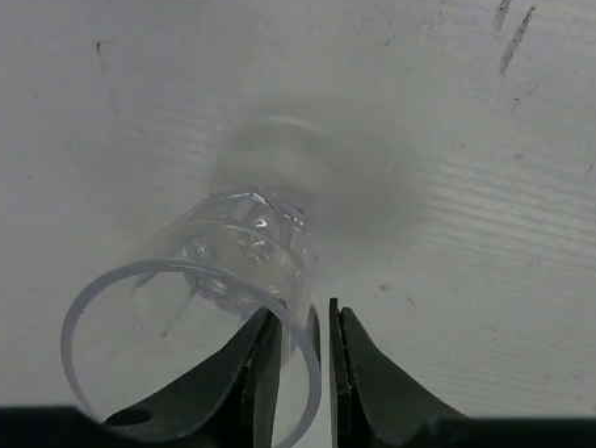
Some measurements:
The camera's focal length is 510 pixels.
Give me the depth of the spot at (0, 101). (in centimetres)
The depth is 18.1 centimetres.

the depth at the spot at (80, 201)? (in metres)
0.192 metres, roughly.

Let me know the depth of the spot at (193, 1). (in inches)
Estimated at 6.2 inches.

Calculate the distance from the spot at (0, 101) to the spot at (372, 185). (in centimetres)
That's roughly 12.9 centimetres.

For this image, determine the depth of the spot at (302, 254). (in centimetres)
The camera is 18.3 centimetres from the spot at (302, 254).

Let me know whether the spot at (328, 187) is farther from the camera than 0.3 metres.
No

